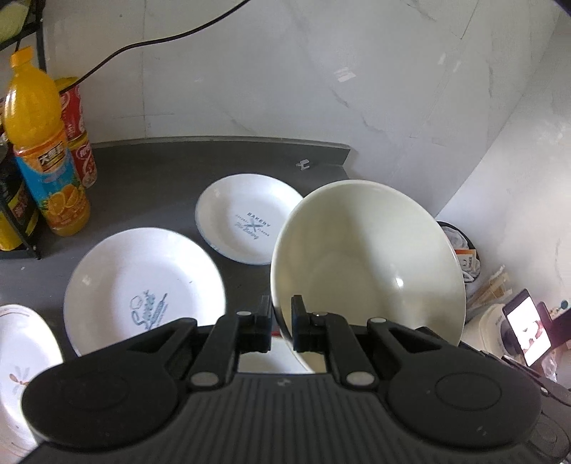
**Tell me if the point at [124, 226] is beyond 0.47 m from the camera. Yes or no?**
No

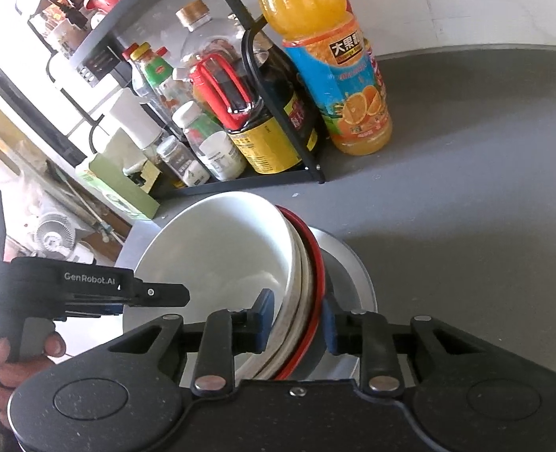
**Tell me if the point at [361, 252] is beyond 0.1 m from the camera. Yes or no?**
Yes

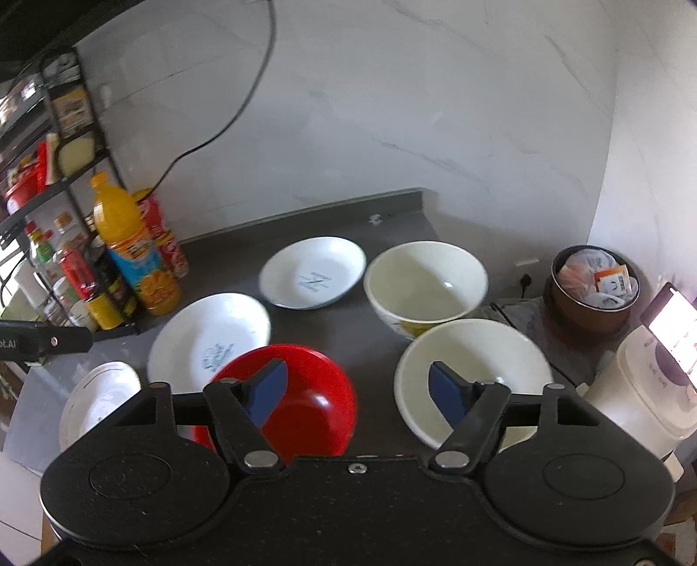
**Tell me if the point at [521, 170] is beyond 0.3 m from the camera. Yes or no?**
Yes

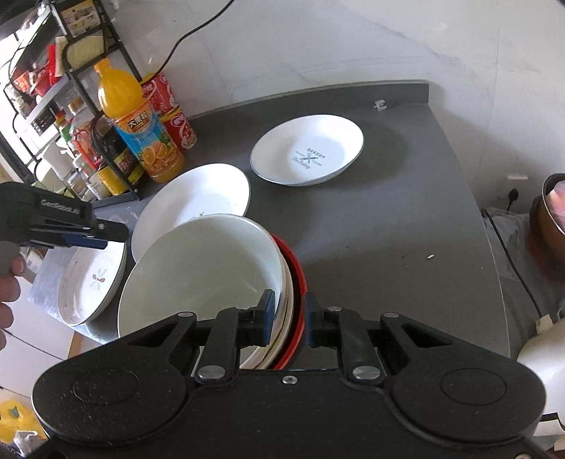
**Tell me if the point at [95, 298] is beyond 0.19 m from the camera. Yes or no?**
Yes

